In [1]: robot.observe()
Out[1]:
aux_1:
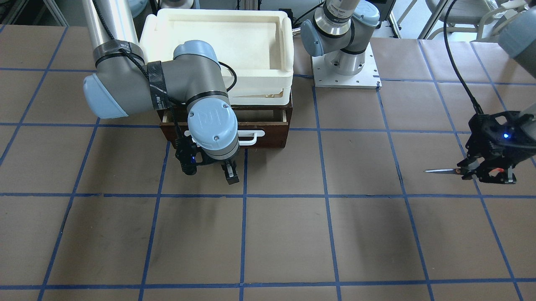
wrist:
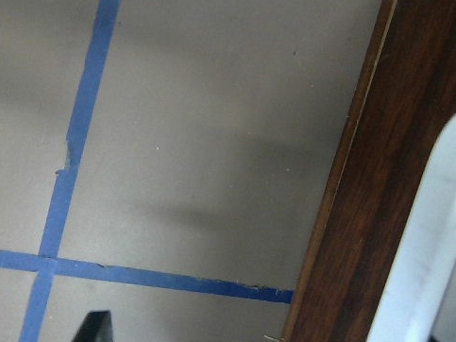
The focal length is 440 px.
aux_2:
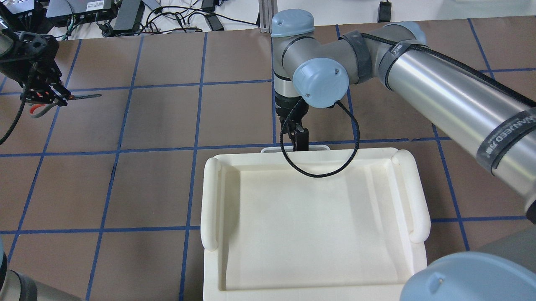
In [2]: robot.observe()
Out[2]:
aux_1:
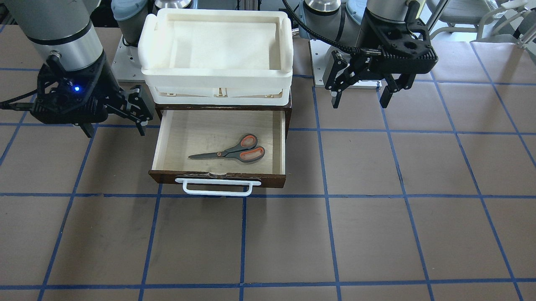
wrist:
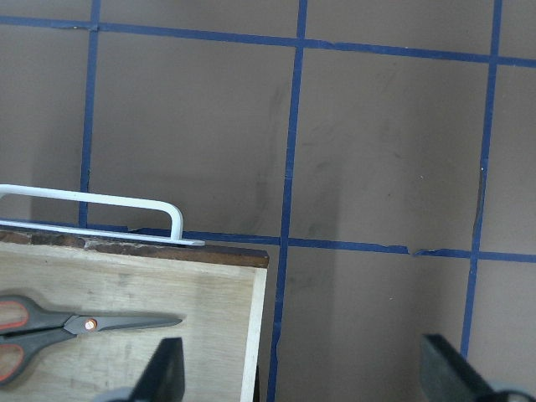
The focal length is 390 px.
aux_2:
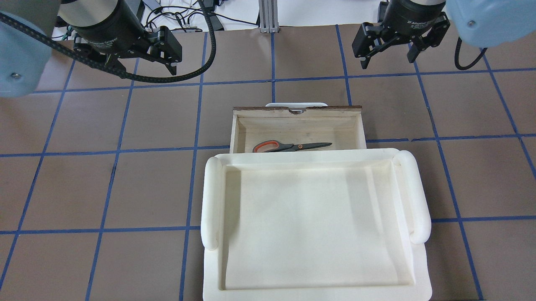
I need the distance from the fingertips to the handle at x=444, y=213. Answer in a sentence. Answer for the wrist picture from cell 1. The gap from the gripper tips to the handle at x=444, y=213 is around 7.8 centimeters.
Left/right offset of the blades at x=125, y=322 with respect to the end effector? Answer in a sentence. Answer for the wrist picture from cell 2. Laterally, the blades at x=125, y=322 lie away from the gripper tips by 14.4 centimeters left.
